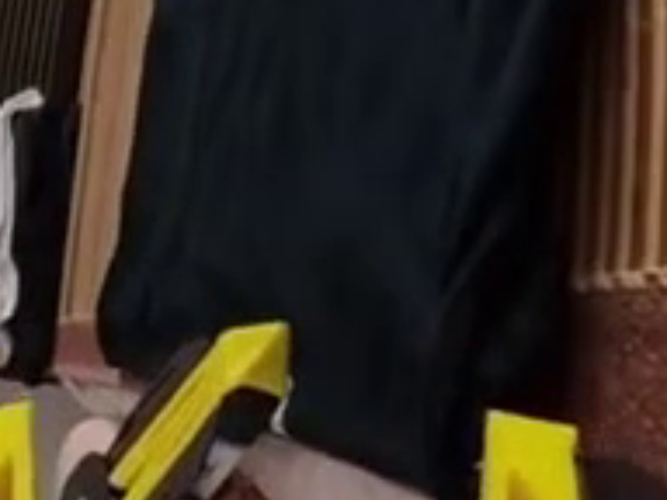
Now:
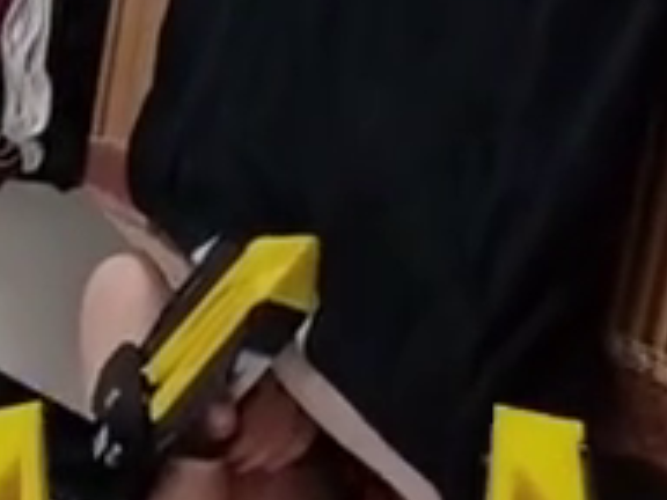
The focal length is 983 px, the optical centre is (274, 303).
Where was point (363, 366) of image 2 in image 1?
[339, 414]
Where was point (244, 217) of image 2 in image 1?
[213, 321]
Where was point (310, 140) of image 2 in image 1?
[274, 230]
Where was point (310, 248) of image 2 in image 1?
[281, 332]
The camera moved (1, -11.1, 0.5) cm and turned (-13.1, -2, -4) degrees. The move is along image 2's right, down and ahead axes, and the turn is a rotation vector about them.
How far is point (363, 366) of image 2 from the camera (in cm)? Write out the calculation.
Match in image 1: (339, 414)
Lens distortion: small
Corrected for the turn = (339, 414) rotated by (13.1, 2, 4) degrees = (374, 194)
Disparity in y = 194 - 366 = -172 px
Pixels from centre = 194 - 303 = -109 px
Depth = (focal length × move down - pixels from centre × move ahead) / disparity = (983 × (-11.1) - (-109) × 0.5) / (-172) = (-10911.3 - (-54.5)) / (-172) = -10856.8 / (-172) = 63.1 cm
